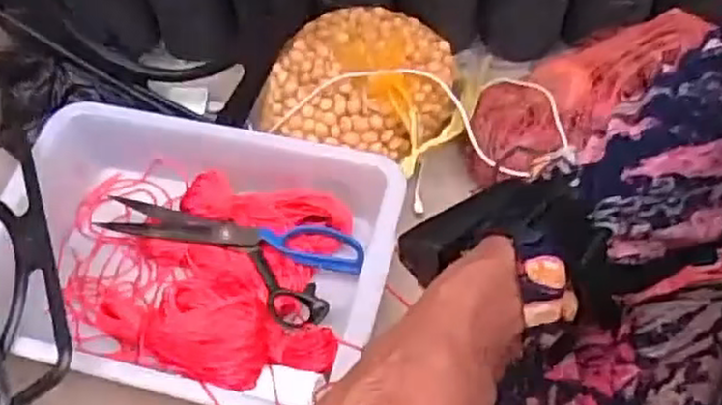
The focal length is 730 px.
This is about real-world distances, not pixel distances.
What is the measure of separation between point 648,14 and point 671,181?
68.4cm

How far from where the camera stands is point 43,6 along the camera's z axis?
92.1cm

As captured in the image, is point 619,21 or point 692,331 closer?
point 692,331

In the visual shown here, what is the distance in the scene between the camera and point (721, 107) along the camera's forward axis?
1.063ft

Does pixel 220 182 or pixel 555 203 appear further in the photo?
pixel 220 182

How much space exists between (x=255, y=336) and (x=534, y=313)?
0.45m

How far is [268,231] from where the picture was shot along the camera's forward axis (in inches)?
31.55

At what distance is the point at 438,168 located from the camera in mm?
899

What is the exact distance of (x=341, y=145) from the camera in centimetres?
81.4

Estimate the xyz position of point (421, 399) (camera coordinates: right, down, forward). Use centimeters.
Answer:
(2.1, 6.9, 25.9)

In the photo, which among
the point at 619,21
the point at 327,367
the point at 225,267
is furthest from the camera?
the point at 619,21

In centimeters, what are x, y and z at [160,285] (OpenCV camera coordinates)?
(-22.4, 9.3, 81.1)

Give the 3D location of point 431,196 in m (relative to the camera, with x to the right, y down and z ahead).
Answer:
(0.084, -0.007, 0.886)

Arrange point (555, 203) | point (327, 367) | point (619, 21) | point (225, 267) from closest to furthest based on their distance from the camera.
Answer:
point (555, 203), point (327, 367), point (225, 267), point (619, 21)

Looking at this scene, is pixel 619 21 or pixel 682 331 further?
pixel 619 21

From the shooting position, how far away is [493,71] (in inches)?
38.00

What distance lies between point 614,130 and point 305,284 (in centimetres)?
48.2

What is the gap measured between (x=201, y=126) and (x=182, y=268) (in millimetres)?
163

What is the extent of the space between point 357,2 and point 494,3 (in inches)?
6.86

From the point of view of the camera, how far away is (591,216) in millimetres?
314

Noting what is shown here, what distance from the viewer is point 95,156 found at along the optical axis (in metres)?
0.85

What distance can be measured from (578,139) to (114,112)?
20.69 inches

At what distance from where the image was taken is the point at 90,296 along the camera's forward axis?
0.81 metres
